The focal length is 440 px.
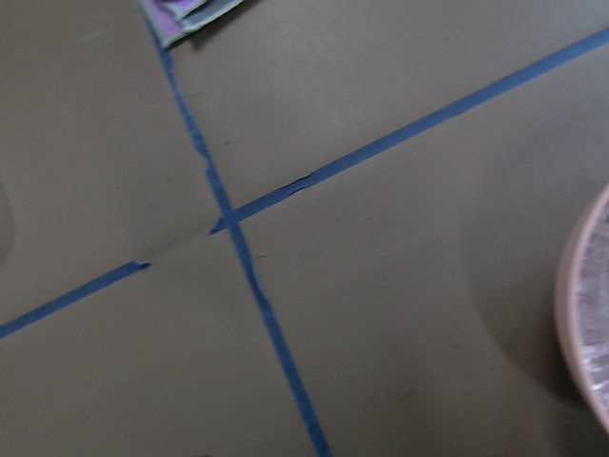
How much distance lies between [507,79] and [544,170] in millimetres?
73

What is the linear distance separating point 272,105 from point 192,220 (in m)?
0.111

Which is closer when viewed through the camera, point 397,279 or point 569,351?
point 569,351

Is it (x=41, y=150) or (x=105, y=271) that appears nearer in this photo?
(x=105, y=271)

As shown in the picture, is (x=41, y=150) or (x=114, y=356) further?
(x=41, y=150)

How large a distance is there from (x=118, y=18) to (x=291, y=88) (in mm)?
170

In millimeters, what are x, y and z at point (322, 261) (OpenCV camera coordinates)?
(12, 26, 328)

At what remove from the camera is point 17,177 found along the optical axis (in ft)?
1.238

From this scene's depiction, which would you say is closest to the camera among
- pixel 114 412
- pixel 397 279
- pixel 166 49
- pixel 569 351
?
pixel 569 351

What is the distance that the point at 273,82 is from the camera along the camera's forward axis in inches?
13.87

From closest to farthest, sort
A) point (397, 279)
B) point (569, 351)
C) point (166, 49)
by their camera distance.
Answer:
point (569, 351) → point (397, 279) → point (166, 49)

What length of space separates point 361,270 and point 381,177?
7.1 cm

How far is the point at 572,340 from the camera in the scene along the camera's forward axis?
0.828 ft

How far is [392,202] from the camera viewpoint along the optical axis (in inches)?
12.80

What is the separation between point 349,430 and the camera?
1.018ft

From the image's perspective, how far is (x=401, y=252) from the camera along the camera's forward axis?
320 millimetres

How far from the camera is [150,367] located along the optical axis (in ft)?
1.111

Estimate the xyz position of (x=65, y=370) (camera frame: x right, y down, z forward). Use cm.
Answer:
(-19.1, 11.4, 34.9)

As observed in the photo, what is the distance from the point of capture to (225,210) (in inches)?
13.57

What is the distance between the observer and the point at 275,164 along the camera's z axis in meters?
0.343

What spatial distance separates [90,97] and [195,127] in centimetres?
10.0

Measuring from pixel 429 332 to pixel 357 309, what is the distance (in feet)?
0.173

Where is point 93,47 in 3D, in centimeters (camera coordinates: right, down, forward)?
(-18.4, -15.7, 38.2)
